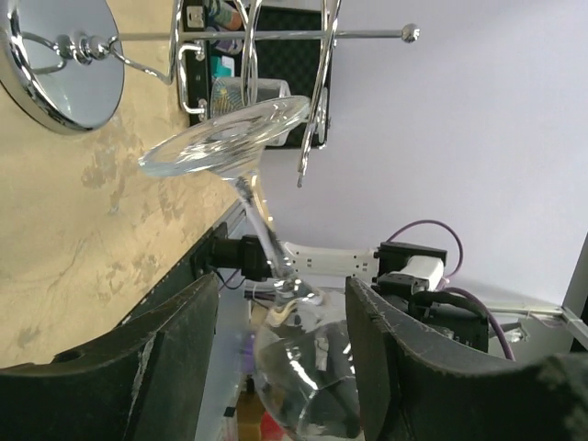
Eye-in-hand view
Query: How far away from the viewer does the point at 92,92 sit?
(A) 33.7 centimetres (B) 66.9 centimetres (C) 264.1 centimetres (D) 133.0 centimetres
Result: A
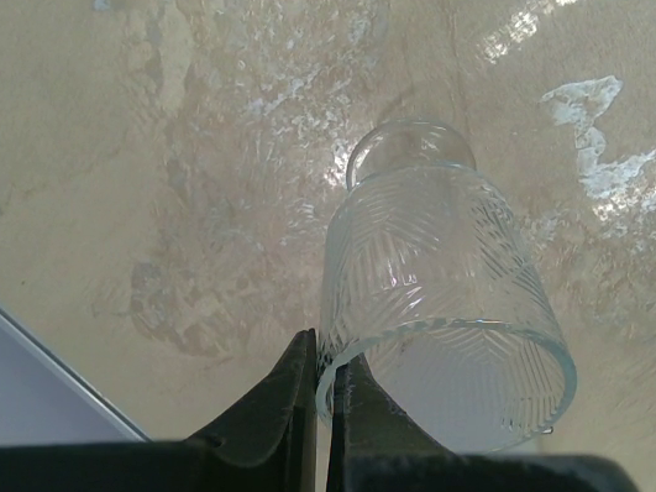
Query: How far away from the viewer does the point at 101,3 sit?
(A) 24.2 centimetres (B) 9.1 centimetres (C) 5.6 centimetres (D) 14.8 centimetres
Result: A
